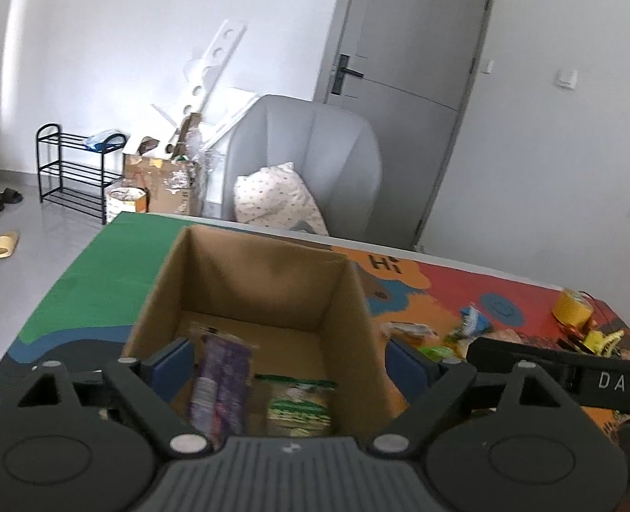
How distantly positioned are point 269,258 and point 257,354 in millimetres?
90

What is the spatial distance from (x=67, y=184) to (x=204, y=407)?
2.367 m

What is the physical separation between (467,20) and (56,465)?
2260mm

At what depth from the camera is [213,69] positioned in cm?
158.2

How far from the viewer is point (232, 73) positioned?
1.659 metres

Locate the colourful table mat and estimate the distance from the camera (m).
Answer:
[108,265], 0.369 m

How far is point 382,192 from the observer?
2.064m

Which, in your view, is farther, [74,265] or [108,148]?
[108,148]

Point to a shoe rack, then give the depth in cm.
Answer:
(71, 168), 181.7 cm

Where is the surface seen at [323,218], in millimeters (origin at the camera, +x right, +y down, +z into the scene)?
(28, -117, 1094)

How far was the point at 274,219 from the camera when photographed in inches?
38.88

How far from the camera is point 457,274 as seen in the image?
0.586 metres

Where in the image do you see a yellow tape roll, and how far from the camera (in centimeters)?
(573, 307), 51.1 centimeters

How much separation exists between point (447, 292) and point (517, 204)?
41.27 inches

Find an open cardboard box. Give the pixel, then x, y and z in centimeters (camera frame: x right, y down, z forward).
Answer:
(261, 284), at (-5.0, 2.7, 32.6)

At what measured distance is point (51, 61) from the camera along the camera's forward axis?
145.3 centimetres

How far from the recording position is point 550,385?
0.251 feet

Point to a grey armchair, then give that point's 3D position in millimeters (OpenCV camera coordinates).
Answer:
(308,154), at (-18, -321, 1065)

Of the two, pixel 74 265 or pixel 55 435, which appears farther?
pixel 74 265

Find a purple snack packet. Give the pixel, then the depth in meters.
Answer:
[220,382], 0.236 meters

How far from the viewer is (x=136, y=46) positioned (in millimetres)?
1512

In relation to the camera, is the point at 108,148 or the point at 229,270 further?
the point at 108,148

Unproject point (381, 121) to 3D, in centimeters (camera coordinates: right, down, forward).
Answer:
(38.8, -76.1, 184.8)
